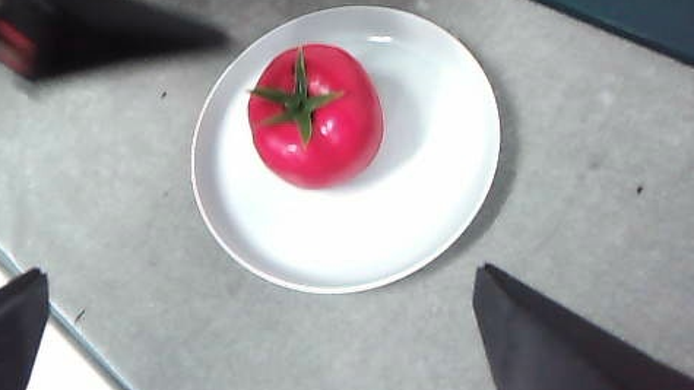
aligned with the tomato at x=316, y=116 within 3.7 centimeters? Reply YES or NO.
NO
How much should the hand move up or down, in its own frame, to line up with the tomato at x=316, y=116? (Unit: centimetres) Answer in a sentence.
For the arm to point straight at the tomato at x=316, y=116, its up/down shift in the gripper frame is 4.8 centimeters down.
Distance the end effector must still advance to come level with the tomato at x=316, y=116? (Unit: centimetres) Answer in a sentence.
Depth-wise, along the approach, the tomato at x=316, y=116 lies in front of the fingers by 22.6 centimeters.
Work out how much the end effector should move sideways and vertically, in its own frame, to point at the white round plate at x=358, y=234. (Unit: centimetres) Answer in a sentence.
The sideways and vertical offset from the gripper's axis to the white round plate at x=358, y=234 is 5.5 centimeters right and 12.1 centimeters down.
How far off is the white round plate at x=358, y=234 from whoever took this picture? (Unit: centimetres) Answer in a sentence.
The white round plate at x=358, y=234 appears at a camera distance of 37.7 centimeters.
